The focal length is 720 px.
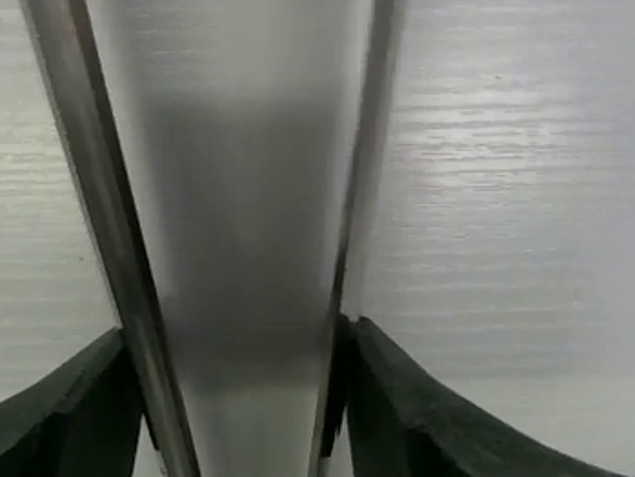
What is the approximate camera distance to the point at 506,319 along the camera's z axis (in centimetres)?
15.0

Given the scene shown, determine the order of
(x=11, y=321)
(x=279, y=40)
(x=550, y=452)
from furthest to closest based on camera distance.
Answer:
(x=11, y=321) → (x=279, y=40) → (x=550, y=452)

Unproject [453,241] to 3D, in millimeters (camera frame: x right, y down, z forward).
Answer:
(26, 1, 141)

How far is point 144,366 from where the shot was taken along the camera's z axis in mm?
137

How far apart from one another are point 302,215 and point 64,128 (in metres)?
0.046

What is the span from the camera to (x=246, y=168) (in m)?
0.131

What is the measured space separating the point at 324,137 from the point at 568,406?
3.30 inches

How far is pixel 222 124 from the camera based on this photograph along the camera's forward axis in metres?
0.127

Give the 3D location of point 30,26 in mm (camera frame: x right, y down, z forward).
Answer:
(-48, -35, 117)

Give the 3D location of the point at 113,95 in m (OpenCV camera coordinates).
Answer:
(-0.035, -0.025, 0.123)

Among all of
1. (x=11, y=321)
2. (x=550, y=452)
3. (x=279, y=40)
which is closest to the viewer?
(x=550, y=452)

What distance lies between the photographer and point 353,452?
0.443 ft

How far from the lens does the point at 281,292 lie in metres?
0.143

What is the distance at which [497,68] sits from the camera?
0.126 metres

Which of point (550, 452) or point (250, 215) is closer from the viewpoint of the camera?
point (550, 452)

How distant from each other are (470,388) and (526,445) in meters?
0.073

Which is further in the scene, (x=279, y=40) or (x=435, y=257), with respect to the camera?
(x=435, y=257)

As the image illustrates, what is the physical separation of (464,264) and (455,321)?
0.013m

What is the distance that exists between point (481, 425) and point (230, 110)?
0.068 m

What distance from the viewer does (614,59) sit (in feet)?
0.418

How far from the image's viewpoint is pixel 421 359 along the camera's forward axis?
0.153m

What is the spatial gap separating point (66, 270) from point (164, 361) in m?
0.026
